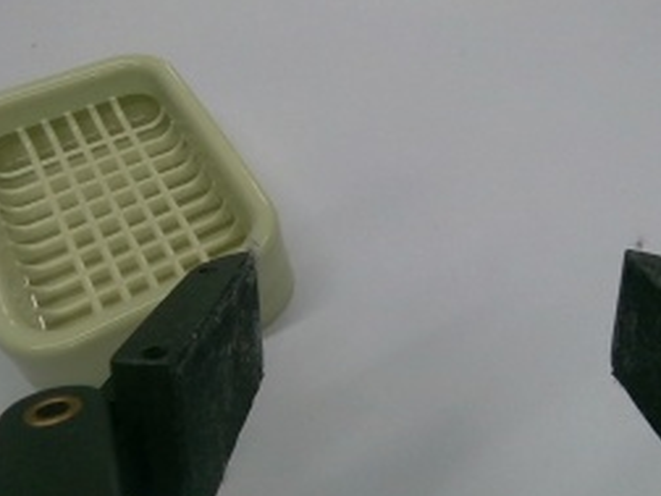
> the spot at pixel column 497, row 200 or the spot at pixel column 452, row 90 nearer to camera
[A] the spot at pixel column 452, row 90 [B] the spot at pixel column 497, row 200
B
> For the spot at pixel column 431, row 66 and the spot at pixel column 643, row 161, how much farther from the camera is the first?
[A] 1 cm [B] 5 cm [C] 2 cm [D] 10 cm
B
> How far does the camera sit from the spot at pixel column 596, row 56?
[A] 28 cm [B] 55 cm [C] 215 cm [D] 109 cm
A
> Quick one: depth of the spot at pixel column 525, row 450?
[A] 22 cm [B] 16 cm [C] 11 cm
B
> From the camera, how far is the spot at pixel column 444, row 132?
[A] 12 cm [B] 98 cm [C] 25 cm [D] 49 cm
C
> Between the spot at pixel column 431, row 66 and the spot at pixel column 452, row 90, what's the distance?
[A] 4 cm [B] 7 cm [C] 2 cm [D] 1 cm
C
> Could you work out the distance between the spot at pixel column 643, row 161 and the spot at pixel column 596, row 56?
[A] 13 cm [B] 8 cm [C] 23 cm
B
